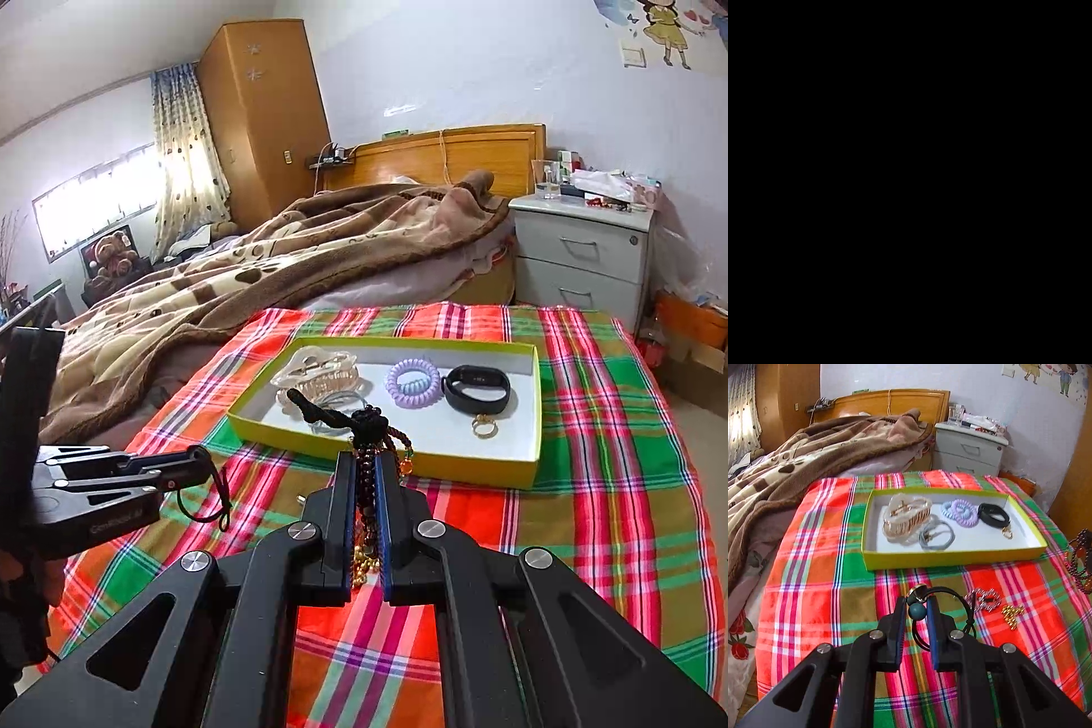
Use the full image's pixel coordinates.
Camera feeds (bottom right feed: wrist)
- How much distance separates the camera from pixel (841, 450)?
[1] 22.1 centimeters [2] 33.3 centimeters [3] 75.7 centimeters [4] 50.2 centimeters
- [4] 50.2 centimeters
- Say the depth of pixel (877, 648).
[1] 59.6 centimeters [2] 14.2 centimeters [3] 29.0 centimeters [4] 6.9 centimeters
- [4] 6.9 centimeters
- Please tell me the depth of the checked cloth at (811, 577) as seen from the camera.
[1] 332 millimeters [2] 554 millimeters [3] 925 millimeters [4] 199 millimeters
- [4] 199 millimeters
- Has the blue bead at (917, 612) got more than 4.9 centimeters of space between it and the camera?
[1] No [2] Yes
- [2] Yes
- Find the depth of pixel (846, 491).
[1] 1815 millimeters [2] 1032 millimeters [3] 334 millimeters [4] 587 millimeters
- [3] 334 millimeters
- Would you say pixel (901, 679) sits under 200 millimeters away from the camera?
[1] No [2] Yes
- [2] Yes
